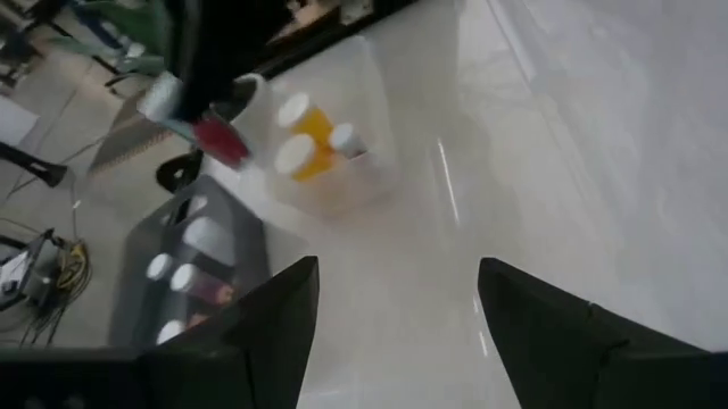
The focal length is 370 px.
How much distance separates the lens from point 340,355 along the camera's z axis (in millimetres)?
311

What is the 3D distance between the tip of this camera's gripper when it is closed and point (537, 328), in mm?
42

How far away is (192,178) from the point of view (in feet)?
1.85

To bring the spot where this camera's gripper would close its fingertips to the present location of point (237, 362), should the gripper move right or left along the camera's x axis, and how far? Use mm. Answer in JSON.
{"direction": "left", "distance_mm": 30}

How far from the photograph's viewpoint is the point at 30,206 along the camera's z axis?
11.596 ft

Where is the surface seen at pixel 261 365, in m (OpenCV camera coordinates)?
(-0.018, 0.027, 0.063)

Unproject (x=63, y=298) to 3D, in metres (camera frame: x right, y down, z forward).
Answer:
(-2.054, 0.611, 2.460)

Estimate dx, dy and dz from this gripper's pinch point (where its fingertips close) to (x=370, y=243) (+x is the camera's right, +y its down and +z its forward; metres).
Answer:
(-0.007, 0.015, 0.241)

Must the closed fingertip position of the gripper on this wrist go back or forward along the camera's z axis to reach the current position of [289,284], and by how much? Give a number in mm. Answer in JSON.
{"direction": "back", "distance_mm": 25}

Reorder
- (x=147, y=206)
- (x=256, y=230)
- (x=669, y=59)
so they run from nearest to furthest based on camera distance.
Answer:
(x=669, y=59) < (x=256, y=230) < (x=147, y=206)

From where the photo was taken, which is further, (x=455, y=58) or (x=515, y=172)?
(x=455, y=58)

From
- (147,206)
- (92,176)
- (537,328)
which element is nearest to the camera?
(537,328)

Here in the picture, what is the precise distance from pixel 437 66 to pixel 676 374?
42.2 cm

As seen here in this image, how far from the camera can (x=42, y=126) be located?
438.1 cm

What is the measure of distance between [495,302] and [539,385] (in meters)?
0.02

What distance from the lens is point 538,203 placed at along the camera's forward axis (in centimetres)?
28.9

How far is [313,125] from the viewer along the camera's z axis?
401 mm

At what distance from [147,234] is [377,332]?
0.29 metres

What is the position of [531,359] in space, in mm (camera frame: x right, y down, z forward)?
(35, 33, 79)

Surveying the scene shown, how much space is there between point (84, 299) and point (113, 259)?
28.7 cm

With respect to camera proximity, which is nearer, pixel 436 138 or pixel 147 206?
pixel 436 138

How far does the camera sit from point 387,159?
0.38 m

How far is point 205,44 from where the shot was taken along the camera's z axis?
0.602 feet

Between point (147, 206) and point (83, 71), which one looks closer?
point (147, 206)

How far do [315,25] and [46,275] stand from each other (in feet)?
10.10

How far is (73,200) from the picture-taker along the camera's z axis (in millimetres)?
3184

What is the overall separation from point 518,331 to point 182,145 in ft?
9.84
